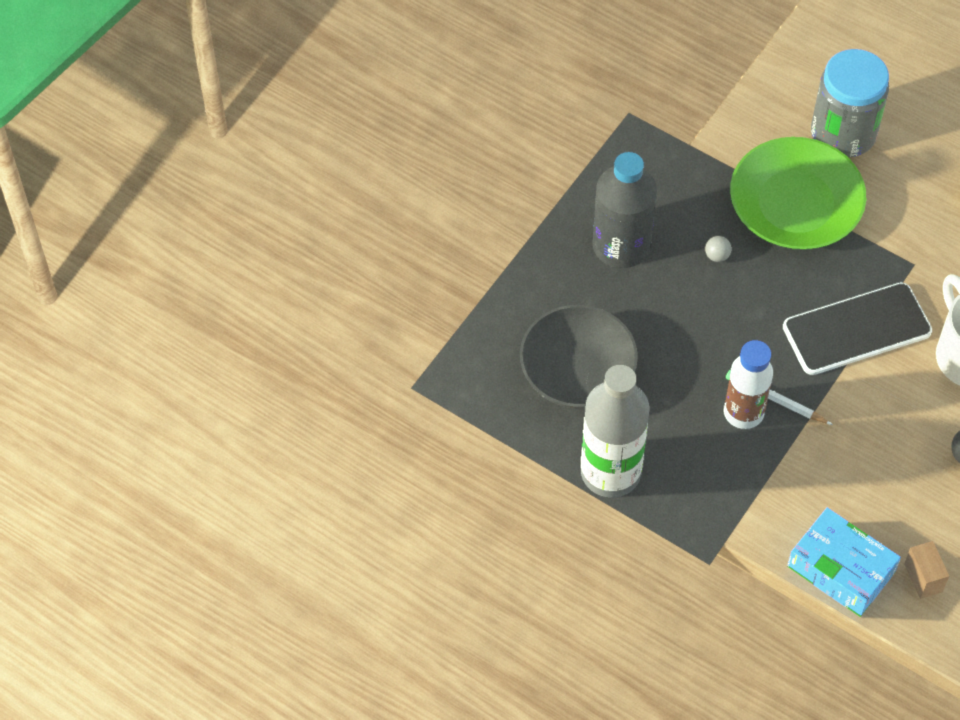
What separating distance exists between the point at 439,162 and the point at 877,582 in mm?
1392

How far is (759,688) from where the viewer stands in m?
2.992

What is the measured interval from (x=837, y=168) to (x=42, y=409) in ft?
4.202

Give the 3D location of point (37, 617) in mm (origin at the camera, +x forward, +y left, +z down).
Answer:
(3047, 600, 349)

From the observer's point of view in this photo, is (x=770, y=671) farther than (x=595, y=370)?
Yes

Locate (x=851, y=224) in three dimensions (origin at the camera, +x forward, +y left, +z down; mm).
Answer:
(2445, -404, -148)

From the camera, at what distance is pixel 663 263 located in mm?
2446

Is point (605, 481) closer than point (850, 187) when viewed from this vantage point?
Yes

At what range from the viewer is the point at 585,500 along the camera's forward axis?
10.279 feet

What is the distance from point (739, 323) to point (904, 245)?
211 millimetres

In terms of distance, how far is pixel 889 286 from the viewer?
2420 millimetres

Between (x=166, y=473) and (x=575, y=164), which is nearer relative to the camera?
(x=166, y=473)

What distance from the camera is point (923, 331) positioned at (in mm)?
2391

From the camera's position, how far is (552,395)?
2349 millimetres

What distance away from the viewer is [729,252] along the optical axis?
95.69 inches

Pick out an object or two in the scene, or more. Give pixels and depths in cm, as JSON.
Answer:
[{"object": "bottle", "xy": [749, 386], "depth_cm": 226.8}, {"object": "box", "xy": [843, 561], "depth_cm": 222.5}]

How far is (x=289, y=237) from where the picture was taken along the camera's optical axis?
3355 millimetres

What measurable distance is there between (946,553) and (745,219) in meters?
0.432
